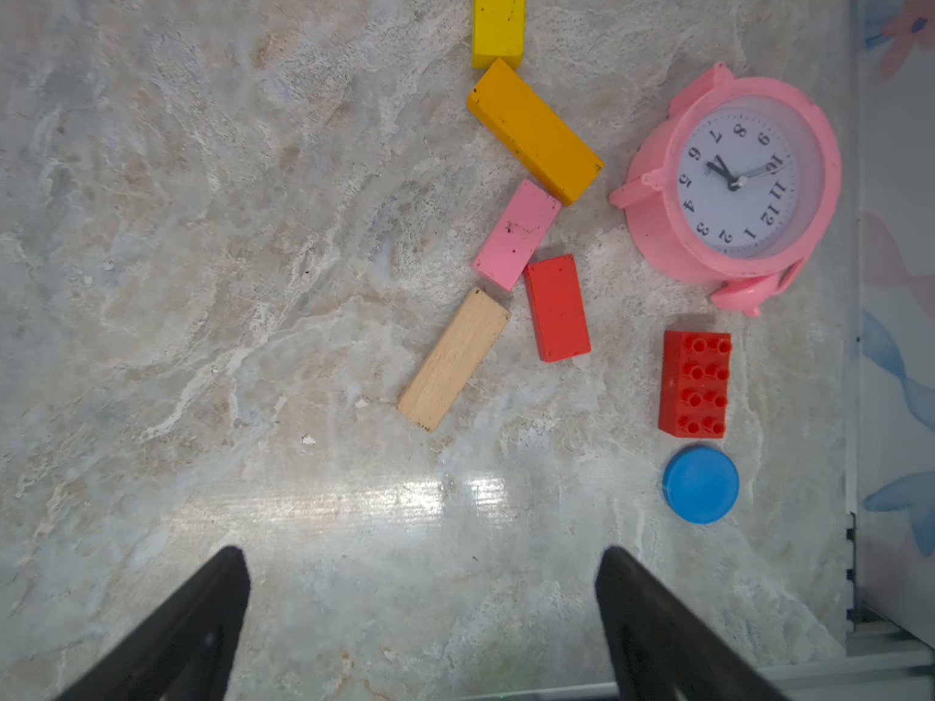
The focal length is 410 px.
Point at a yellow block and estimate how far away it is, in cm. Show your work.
Location: (498, 19)
Edge pixels: (473, 21), (525, 22)
Size in the image = sqrt((525 - 473)^2 + (22 - 21)^2) = 52 px
True size: about 3.2 cm
Depth = focal length * true size / size in the image = 410 * 3.2 / 52 = 25.2 cm
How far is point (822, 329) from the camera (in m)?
0.29
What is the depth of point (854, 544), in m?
0.30
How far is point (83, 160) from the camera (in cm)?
26.4
